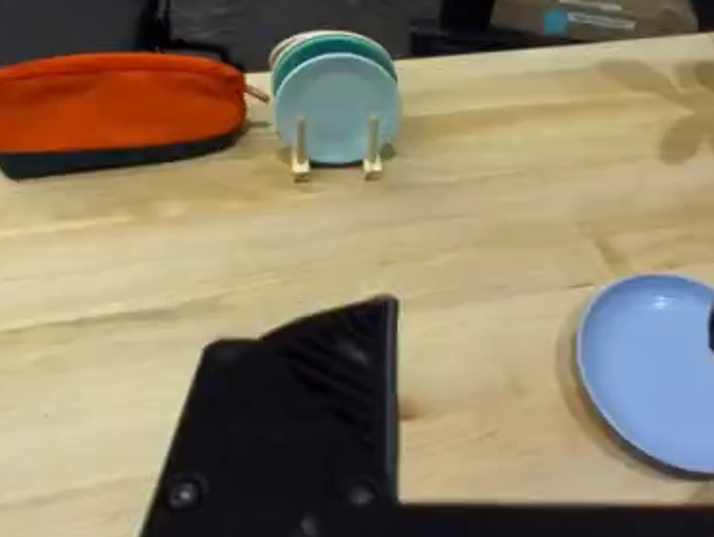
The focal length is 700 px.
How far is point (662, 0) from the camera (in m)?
2.21
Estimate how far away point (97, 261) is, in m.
0.60
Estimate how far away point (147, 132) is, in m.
0.64
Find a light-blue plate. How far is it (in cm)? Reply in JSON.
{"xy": [660, 389], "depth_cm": 58.3}
